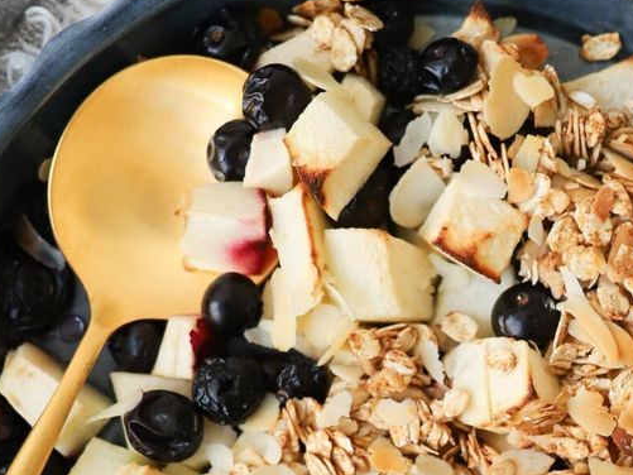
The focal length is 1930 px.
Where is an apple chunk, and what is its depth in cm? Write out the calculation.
Position in the image: (298, 249)
Edge pixels: (287, 348), (295, 187)
Span in the image = √((295 - 287)² + (348 - 187)²) = 161 px
Actual span ≈ 3.3 cm
Depth = focal length × actual span / span in the image = 1930 × 3.3 / 161 = 39.6 cm
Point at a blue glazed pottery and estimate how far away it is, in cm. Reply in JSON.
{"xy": [559, 12], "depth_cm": 43.4}
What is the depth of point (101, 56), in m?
0.415
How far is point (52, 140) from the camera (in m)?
0.428
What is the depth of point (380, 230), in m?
0.406
